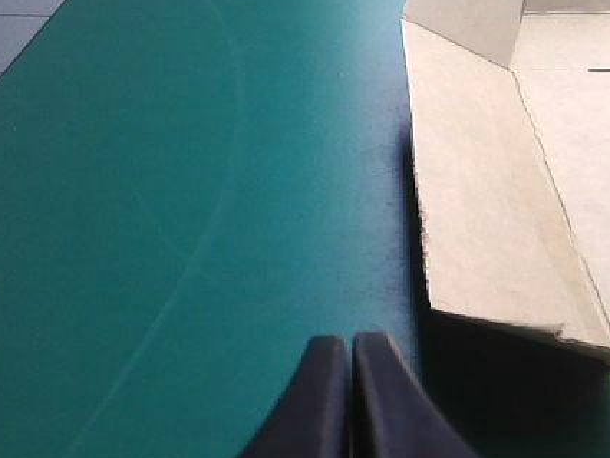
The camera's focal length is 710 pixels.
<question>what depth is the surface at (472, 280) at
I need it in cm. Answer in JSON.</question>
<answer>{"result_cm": 32.6}</answer>
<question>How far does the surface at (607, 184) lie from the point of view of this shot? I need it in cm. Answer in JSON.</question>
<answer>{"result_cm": 42.9}</answer>
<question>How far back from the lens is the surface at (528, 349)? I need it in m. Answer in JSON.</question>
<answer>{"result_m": 0.336}</answer>
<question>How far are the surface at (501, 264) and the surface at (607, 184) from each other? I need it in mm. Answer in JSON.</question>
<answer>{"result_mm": 130}</answer>
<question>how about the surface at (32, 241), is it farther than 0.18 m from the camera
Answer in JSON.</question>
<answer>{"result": true}</answer>
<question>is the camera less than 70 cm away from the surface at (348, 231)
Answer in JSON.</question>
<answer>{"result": true}</answer>
